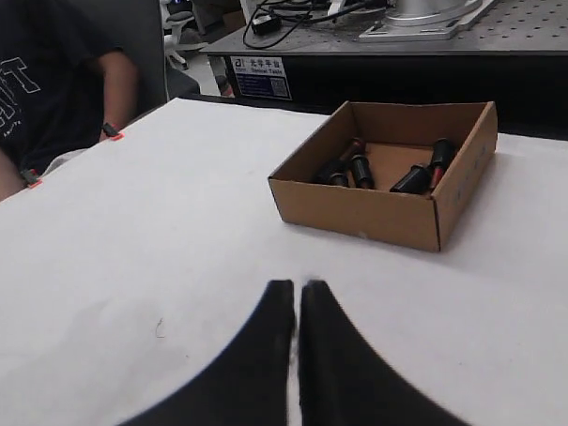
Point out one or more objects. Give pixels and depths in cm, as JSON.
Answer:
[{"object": "box", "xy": [360, 213], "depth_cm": 36.2}]

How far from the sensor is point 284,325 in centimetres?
9.8

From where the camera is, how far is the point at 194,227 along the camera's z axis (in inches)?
18.06

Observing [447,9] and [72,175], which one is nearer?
[447,9]

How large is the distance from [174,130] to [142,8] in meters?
0.508

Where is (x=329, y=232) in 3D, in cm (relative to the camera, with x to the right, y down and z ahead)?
(3.9, 1.7, 39.8)

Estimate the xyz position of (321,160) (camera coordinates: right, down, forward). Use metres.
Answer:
(0.038, -0.052, 0.458)

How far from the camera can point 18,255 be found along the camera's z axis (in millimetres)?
504

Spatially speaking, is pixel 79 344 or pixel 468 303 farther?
pixel 79 344

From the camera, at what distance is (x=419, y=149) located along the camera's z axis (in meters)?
0.458

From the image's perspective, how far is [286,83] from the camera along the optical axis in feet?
2.295

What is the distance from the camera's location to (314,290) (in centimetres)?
11.2

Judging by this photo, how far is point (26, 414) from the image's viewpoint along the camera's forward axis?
32.7 cm

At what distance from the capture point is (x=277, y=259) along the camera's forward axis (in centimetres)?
38.8

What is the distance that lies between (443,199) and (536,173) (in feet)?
0.388

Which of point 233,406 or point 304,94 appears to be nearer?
point 233,406

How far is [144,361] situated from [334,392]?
0.963 ft

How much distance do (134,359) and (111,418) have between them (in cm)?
4.3
